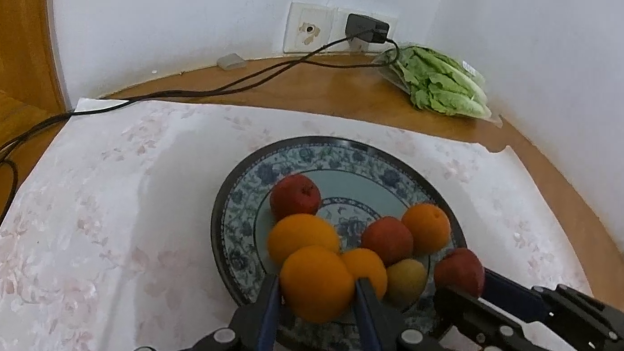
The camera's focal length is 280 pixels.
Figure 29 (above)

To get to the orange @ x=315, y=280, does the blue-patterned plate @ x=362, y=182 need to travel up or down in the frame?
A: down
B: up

A

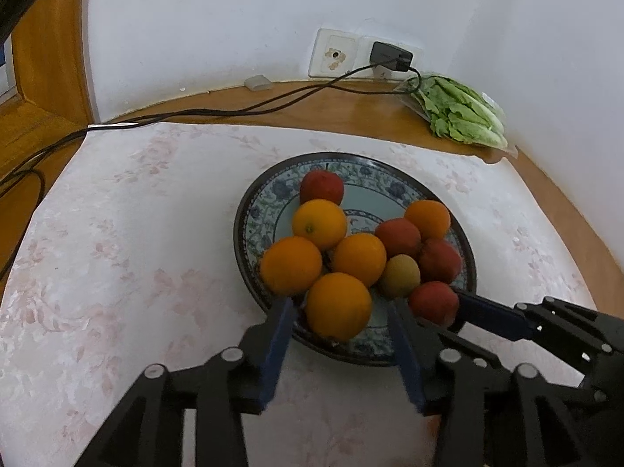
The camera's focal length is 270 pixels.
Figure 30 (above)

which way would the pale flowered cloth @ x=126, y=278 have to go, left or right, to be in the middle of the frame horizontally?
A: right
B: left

A

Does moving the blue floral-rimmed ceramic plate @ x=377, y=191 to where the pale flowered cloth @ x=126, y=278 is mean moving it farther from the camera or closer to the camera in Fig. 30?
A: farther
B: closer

B

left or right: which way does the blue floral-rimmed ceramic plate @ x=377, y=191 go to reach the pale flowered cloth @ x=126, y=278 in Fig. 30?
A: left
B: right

A

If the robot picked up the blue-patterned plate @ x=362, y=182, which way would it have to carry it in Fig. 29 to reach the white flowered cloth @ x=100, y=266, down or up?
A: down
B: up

A

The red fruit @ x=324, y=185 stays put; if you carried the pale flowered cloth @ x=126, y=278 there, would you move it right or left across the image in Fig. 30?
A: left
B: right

B

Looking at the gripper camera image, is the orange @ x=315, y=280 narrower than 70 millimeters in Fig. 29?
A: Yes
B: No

A

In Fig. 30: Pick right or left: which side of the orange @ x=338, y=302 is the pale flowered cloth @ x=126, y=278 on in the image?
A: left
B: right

A

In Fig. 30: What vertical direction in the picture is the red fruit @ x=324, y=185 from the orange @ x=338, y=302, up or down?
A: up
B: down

A

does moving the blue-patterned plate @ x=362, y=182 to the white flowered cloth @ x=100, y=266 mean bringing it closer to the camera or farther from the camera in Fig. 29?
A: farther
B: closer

B

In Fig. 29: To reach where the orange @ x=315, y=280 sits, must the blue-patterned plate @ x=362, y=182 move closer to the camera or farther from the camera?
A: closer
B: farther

A

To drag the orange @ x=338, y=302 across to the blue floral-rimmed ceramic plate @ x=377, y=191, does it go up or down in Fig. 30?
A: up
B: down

A

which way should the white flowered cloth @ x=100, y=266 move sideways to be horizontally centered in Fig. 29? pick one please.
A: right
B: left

A

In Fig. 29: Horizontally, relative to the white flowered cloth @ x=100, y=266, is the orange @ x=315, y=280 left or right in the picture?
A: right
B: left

A

